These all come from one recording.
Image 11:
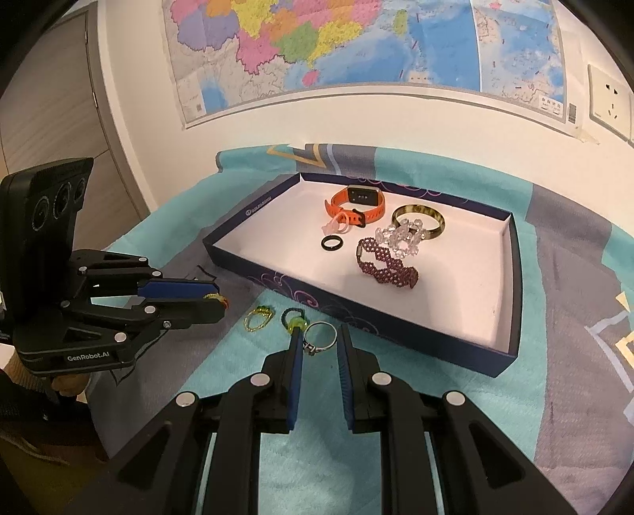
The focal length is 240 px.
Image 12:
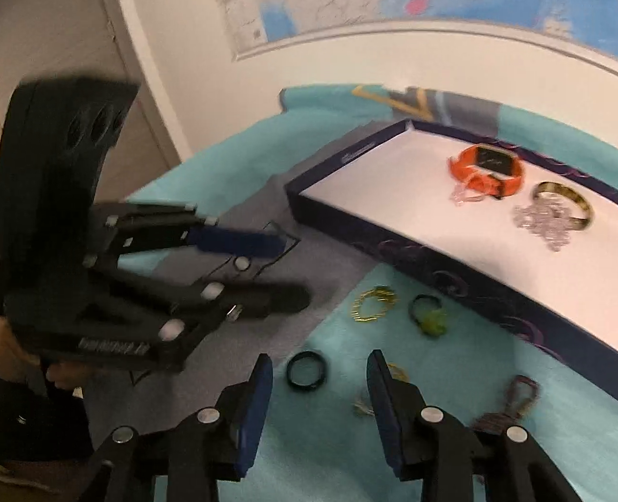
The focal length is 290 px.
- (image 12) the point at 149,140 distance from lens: 117 centimetres
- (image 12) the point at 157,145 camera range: 120 centimetres
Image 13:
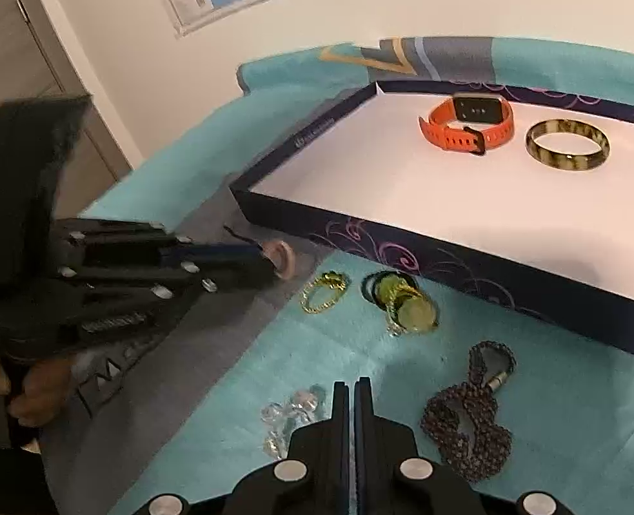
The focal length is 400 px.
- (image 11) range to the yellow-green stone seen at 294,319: 18 centimetres
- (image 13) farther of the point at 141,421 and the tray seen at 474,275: the point at 141,421
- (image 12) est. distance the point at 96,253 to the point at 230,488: 13 centimetres
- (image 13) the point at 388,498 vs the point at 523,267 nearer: the point at 388,498
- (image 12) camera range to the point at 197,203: 32 centimetres
